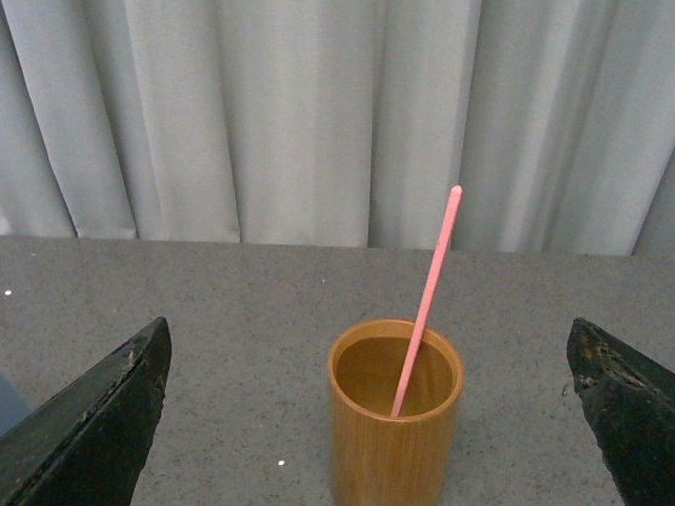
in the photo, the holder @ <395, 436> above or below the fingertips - below
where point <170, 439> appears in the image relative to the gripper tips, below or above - below
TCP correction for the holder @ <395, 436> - right 3 centimetres, then down 17 centimetres
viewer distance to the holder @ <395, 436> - 27 centimetres
